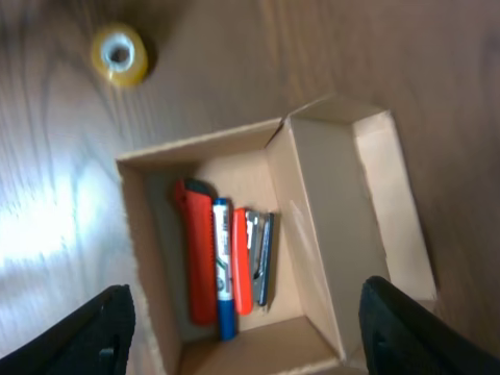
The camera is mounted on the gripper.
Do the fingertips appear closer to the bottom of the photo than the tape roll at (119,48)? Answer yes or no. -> yes
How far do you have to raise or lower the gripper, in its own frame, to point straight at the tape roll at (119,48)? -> up: 2.2 in
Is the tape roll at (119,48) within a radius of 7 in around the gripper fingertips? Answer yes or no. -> no
